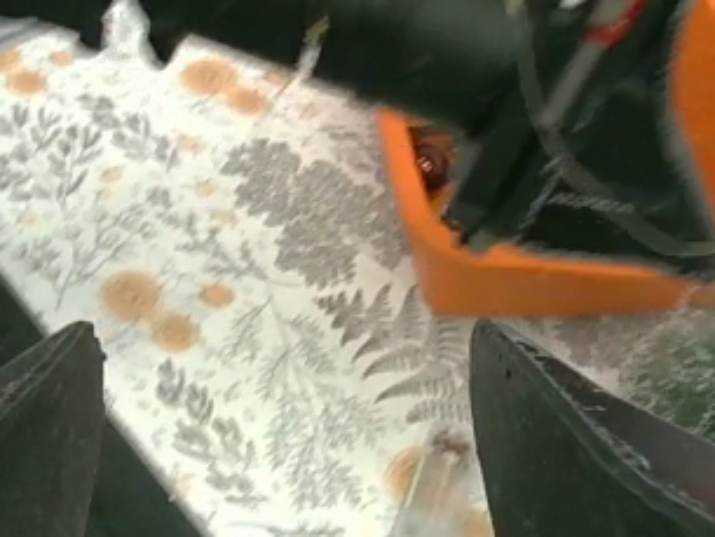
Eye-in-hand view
From the camera's viewpoint, the farther of point x=519, y=228 and point x=662, y=488 is point x=519, y=228.
The estimated distance from point x=357, y=416 to point x=41, y=76 is 14.6 inches.
The estimated depth of point x=12, y=48 from the camera is 28.0 inches.
The depth at point x=41, y=76 is 27.5 inches.
The camera sees point x=357, y=416 at a depth of 22.0 inches.
The z-distance from the camera to point x=287, y=167 is 26.5 inches.
